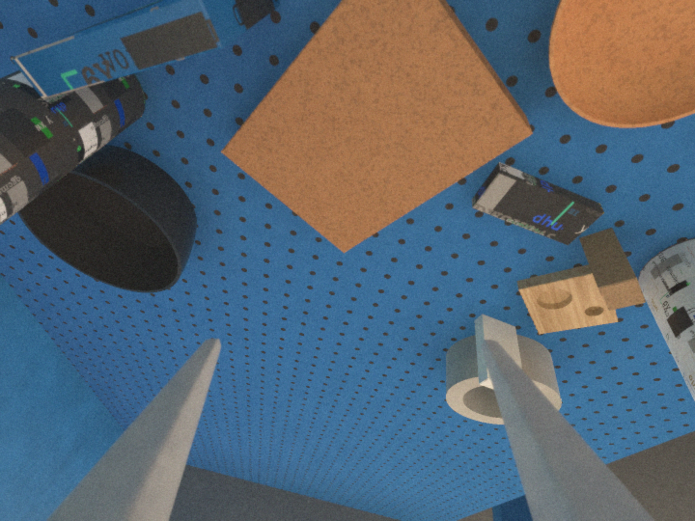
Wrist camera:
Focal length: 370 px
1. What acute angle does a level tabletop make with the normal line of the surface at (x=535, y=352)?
0 deg
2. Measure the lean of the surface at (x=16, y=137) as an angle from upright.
0 deg
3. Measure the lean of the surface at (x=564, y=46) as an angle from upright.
47 deg
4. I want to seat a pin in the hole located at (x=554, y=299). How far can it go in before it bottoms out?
6 millimeters
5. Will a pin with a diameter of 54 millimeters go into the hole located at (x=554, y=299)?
no
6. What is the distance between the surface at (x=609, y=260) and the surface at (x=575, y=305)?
77 millimeters
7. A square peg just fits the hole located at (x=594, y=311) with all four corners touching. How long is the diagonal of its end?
14 millimeters
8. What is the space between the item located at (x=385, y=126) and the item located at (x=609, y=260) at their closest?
110 millimeters
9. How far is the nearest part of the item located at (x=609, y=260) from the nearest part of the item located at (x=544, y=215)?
10 millimeters
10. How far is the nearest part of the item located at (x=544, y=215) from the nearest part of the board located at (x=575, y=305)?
38 millimeters
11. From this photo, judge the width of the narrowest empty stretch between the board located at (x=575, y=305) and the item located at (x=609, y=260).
5 millimeters
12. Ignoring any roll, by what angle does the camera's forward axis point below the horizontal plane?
43 deg
